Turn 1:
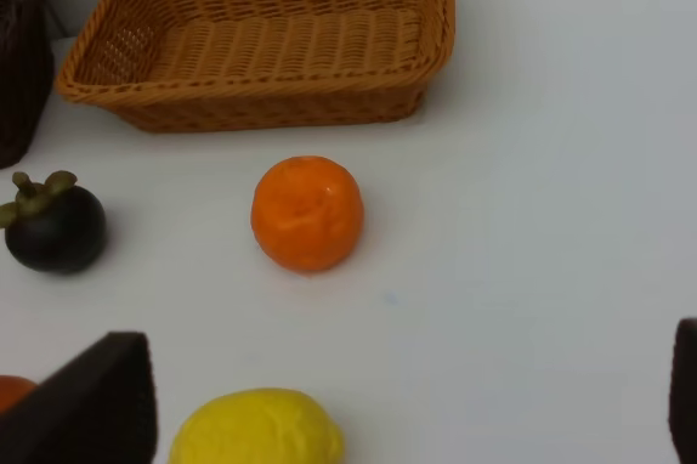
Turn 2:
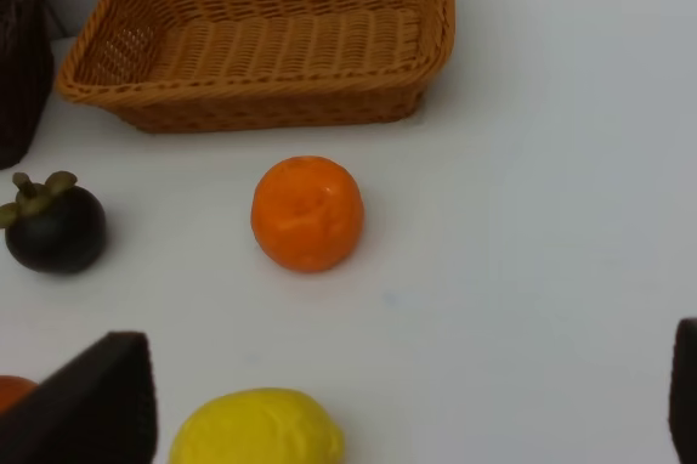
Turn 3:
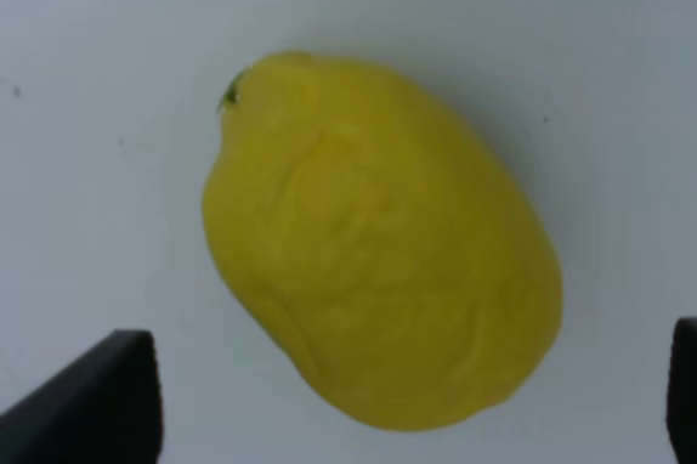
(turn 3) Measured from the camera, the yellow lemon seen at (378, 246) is 144 mm away.
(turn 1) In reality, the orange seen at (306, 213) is 69 mm wide.
